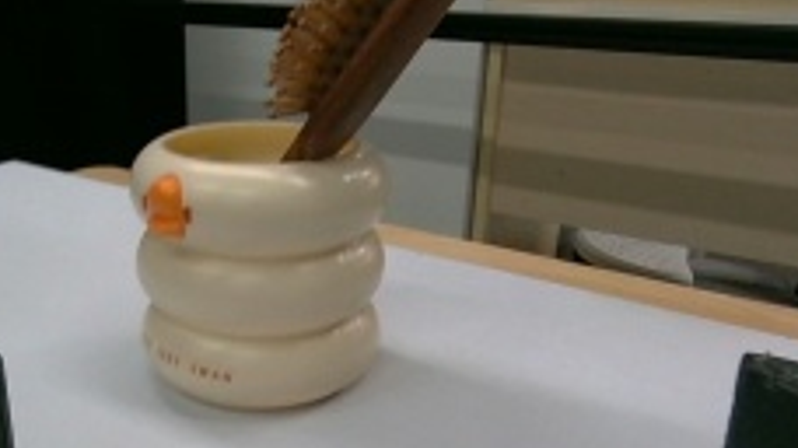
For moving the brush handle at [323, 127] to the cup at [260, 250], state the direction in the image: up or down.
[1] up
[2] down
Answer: [2]
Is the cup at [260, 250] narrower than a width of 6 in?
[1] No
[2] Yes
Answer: [2]
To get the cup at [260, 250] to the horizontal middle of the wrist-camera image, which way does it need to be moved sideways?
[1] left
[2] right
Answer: [2]
